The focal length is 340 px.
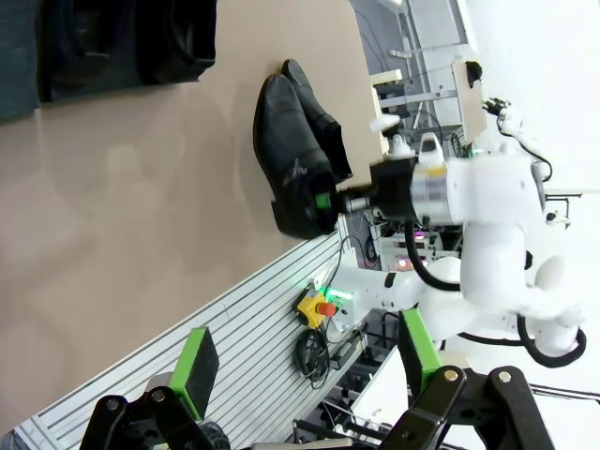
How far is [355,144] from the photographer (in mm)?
887

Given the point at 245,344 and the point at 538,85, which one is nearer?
the point at 245,344

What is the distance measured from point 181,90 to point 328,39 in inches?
18.70

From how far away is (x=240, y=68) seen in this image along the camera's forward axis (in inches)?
22.23

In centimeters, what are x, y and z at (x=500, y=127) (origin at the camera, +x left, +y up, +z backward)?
(-141.5, 73.2, -207.3)

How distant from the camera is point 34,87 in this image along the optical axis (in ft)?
0.84

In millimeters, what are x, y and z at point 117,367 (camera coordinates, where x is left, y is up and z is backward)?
(342, -255, -534)

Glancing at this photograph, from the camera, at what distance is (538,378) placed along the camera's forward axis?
2.31 meters

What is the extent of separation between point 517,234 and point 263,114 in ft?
1.45

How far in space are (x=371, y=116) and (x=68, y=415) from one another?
104.8 cm

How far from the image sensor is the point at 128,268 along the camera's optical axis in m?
0.43

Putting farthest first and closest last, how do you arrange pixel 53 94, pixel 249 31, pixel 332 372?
pixel 332 372 → pixel 249 31 → pixel 53 94

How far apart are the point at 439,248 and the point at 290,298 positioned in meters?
2.10

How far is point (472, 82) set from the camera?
2280mm

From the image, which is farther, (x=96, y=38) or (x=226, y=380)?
(x=226, y=380)

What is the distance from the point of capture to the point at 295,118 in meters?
0.55

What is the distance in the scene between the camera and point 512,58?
277.5 cm

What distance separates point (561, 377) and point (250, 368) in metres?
2.95

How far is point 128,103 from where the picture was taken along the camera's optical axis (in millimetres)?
412

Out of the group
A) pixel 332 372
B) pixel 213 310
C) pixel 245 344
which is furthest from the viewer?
pixel 332 372

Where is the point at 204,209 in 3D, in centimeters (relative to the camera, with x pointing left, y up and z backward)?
(15.5, 3.4, -52.9)

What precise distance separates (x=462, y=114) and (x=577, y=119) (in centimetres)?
177.0

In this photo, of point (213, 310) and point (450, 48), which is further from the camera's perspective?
point (450, 48)
